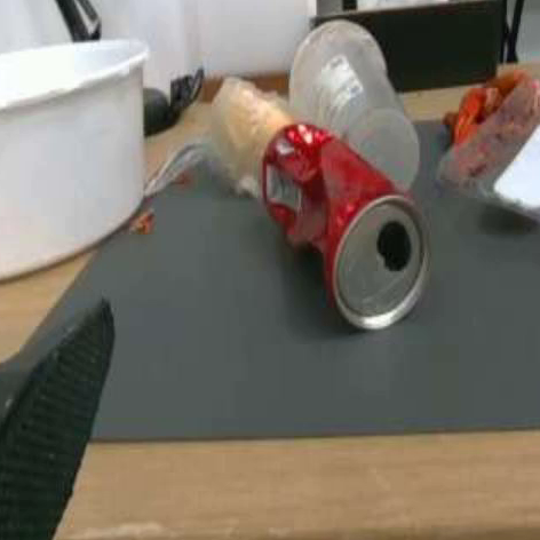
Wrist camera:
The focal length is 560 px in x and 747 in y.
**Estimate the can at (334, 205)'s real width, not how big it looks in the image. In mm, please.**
Maybe 48 millimetres.

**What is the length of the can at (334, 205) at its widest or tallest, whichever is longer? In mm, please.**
It comes to about 133 millimetres.

